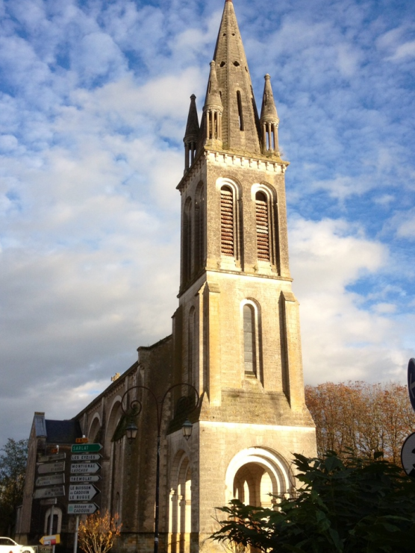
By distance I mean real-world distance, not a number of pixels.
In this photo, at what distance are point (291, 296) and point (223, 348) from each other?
15.3 feet

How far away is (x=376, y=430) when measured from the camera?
141ft

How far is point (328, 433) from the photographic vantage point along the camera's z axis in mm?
45285

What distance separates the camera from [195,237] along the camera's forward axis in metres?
33.8

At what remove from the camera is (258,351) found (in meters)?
29.8

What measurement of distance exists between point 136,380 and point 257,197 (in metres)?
12.1

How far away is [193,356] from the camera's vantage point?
30646 millimetres

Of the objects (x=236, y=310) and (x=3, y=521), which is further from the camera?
(x=3, y=521)

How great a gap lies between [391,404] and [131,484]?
67.8ft

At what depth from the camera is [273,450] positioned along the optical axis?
2723 centimetres

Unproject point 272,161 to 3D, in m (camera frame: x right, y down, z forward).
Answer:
(3.60, -6.41, 33.76)

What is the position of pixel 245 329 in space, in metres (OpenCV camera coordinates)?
(1.89, 2.61, 30.19)

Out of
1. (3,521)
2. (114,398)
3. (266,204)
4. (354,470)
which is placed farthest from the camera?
(3,521)

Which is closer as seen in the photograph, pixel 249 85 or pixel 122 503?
pixel 122 503

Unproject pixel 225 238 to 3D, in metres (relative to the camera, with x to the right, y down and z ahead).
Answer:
(0.91, -1.98, 31.53)

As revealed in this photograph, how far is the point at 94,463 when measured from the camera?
18345 millimetres

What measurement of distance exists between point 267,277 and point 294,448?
8402mm

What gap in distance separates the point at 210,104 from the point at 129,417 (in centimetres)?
1777

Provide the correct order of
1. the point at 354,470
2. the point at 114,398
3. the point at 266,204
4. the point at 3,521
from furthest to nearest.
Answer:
the point at 3,521 → the point at 114,398 → the point at 266,204 → the point at 354,470

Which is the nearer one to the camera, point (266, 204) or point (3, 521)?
point (266, 204)

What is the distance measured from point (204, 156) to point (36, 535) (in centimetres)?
3130

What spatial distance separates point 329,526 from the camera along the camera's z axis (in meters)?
3.56

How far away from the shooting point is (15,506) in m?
62.5
